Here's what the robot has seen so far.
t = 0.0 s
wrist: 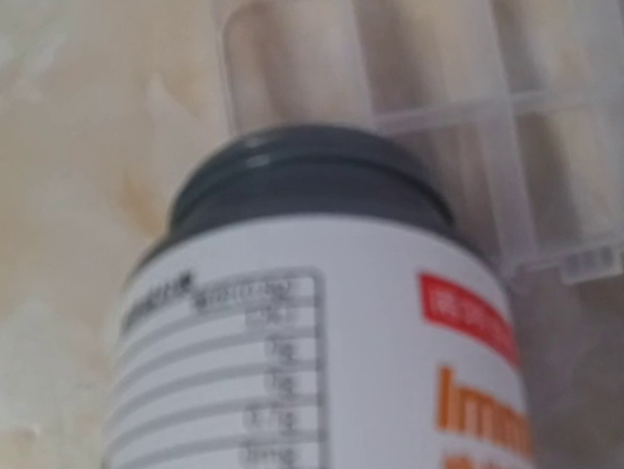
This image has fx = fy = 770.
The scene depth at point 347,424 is 6.8 centimetres.
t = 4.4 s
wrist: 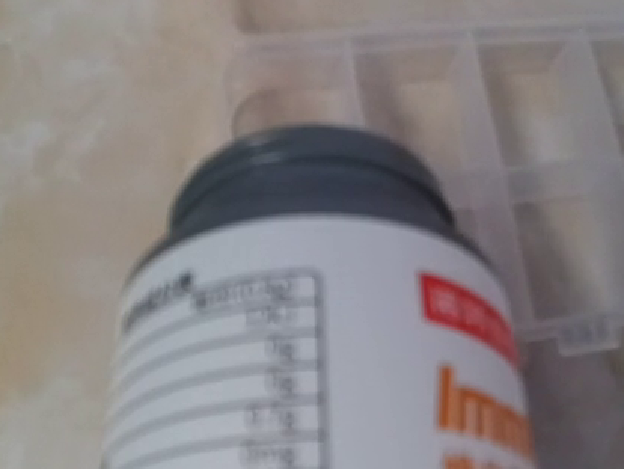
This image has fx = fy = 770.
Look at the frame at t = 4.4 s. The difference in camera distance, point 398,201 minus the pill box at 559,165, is -7.7 centimetres.
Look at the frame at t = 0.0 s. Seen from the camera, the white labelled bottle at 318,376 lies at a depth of 7.0 centimetres.
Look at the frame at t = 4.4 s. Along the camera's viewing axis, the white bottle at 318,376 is 7.0 centimetres out.
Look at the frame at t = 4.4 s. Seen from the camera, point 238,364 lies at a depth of 7.2 centimetres.
